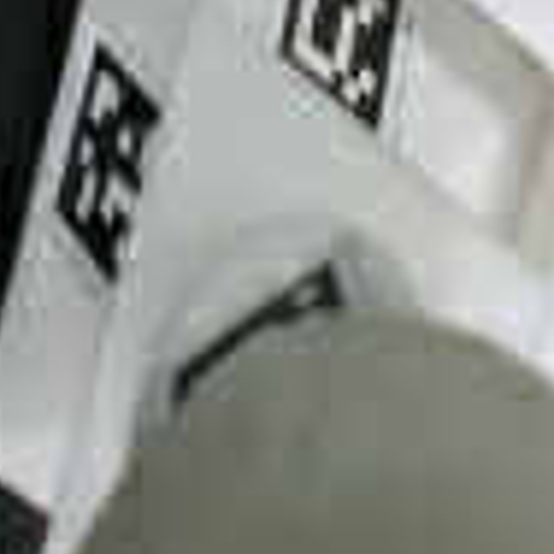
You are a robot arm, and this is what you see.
How far apart are the point at (527, 415) and the point at (61, 144) in real space, point to point (cm)? Answer: 12.6 cm
How far apart are the point at (55, 209) and the point at (14, 274) in real space, point to point (cm)? Answer: 1.2 cm
How far apart are the point at (50, 327) and the point at (439, 32) in real space, point to point (cm)? Answer: 7.8 cm
Please tell me the depth of the point at (61, 144) as seen from the camera. I need it in cm. Answer: 17.2 cm
